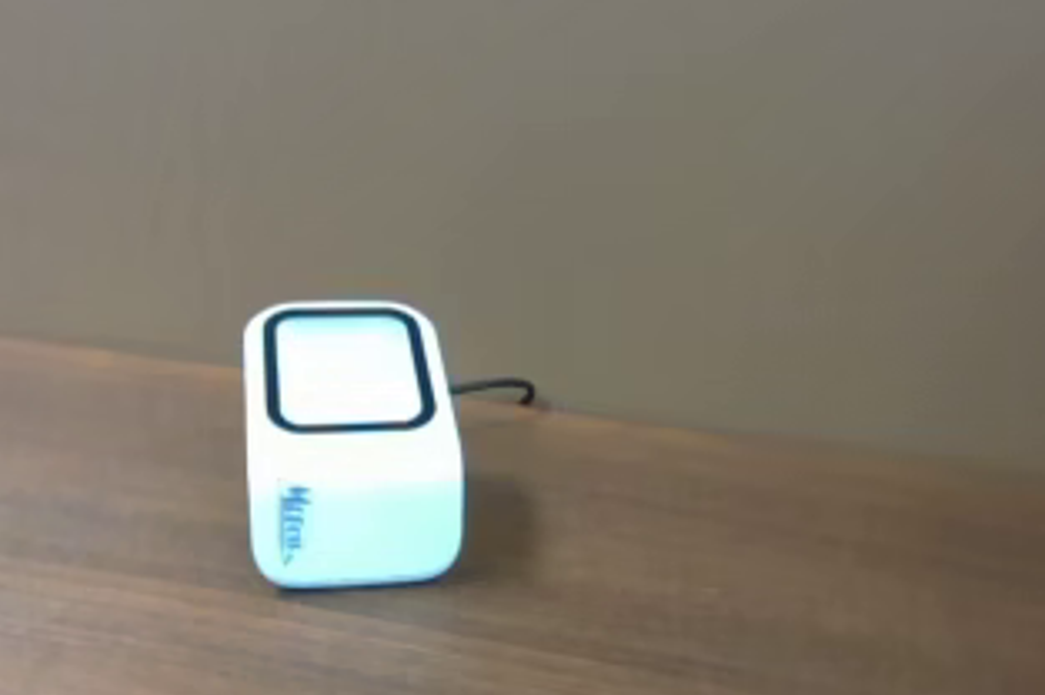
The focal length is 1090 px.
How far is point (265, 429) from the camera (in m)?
0.45
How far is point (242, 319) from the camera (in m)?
0.67
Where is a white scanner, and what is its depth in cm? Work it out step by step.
Position in the image: (355, 446)
Endpoints: (247, 447), (457, 440)
Size in the image = √((457 − 247)² + (447 − 440)²) = 210 px
Real size ≈ 8.7 cm
Depth = focal length × real size ÷ size in the image = 1090 × 8.7 ÷ 210 = 45.2 cm
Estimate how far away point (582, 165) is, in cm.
58.3
